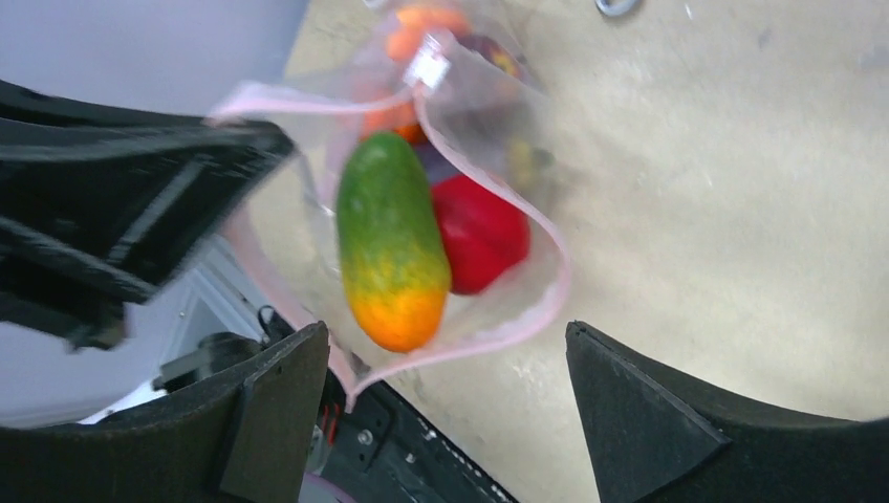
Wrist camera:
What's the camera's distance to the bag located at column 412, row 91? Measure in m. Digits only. 0.173
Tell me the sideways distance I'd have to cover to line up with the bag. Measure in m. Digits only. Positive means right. -0.013
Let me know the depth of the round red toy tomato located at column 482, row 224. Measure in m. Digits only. 0.260
